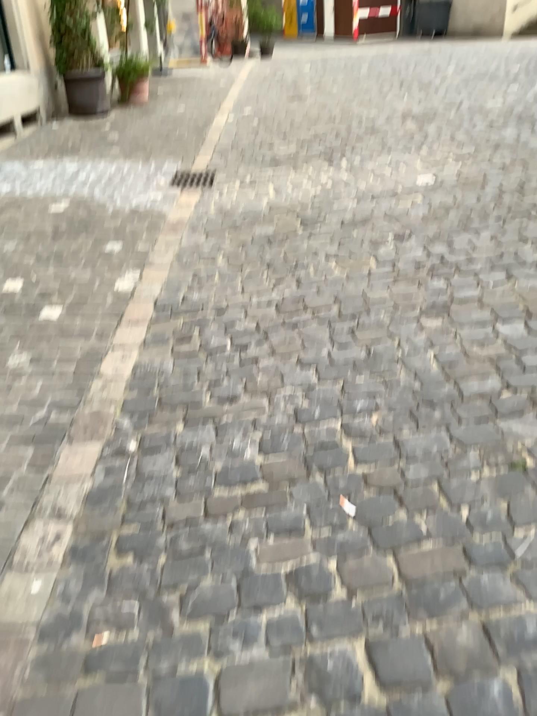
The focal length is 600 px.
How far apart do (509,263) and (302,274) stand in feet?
3.70

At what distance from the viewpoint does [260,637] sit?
153 centimetres

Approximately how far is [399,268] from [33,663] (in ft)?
8.42

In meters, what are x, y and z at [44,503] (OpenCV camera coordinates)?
(-0.75, 0.49, 1.99)

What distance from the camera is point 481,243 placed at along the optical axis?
3.50m

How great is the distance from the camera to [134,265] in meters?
3.61

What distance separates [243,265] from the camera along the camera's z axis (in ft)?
11.7

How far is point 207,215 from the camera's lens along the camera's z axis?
14.3 feet

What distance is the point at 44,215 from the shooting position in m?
4.38

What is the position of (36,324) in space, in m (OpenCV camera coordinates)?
(-1.17, -0.16, 2.99)

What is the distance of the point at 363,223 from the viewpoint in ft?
13.0

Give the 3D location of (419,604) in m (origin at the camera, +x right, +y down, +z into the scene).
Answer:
(0.39, 0.65, 1.56)

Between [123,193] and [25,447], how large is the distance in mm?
3125

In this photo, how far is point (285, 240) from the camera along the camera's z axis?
3834mm

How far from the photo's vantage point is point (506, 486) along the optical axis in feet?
6.13

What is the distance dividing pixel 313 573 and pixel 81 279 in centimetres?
238

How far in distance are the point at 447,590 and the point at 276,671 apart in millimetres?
500

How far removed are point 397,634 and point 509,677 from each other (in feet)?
0.87
